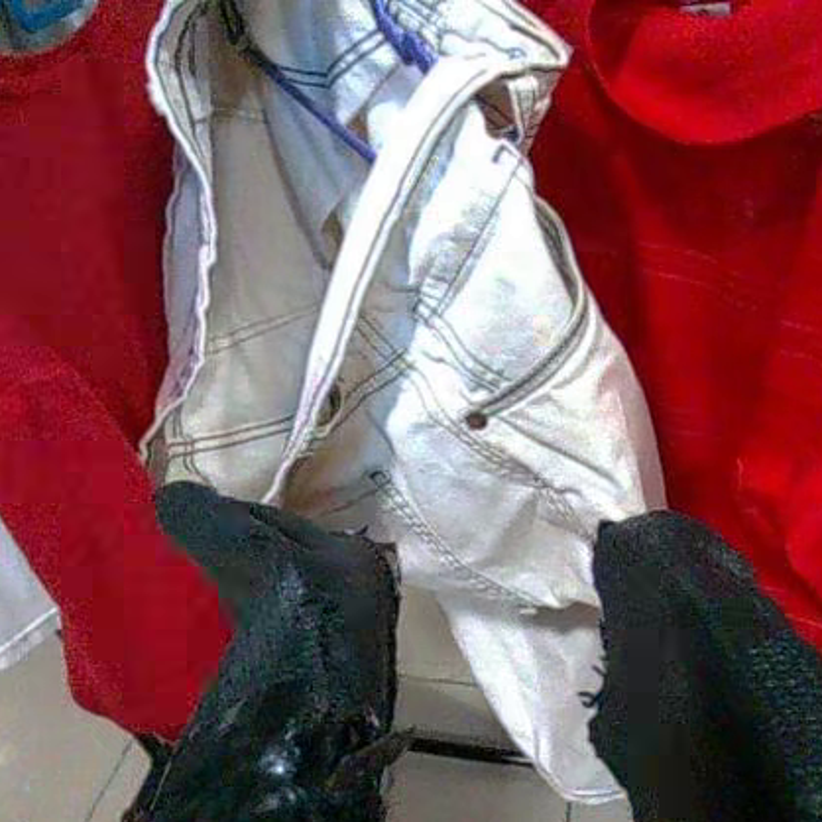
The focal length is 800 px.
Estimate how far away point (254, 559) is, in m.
0.082
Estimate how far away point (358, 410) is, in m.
0.329
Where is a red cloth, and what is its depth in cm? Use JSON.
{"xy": [42, 187], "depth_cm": 33.2}
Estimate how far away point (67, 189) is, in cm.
34.5
